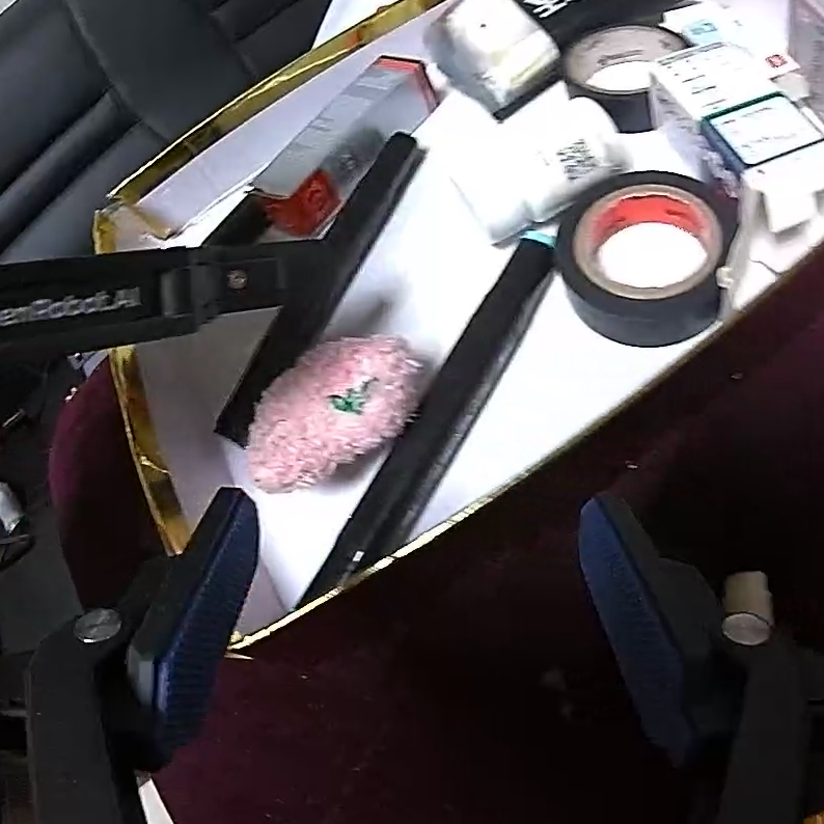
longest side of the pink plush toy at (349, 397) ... 0.056 meters
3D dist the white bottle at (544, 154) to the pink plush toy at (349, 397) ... 0.103 meters
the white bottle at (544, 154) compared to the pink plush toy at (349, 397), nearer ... The pink plush toy
